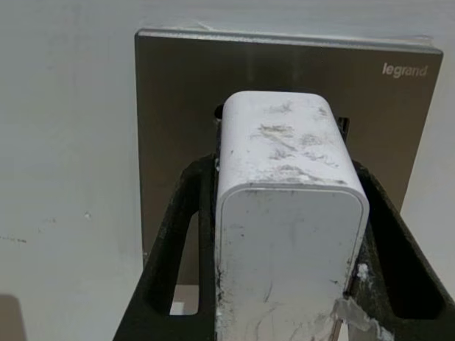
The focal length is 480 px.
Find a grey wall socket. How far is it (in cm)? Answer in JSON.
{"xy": [174, 91], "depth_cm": 13.6}
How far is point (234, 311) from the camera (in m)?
0.109
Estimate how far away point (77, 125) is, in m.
0.149
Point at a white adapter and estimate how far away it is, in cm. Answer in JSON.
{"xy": [288, 230], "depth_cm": 9.7}
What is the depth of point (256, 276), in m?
0.103
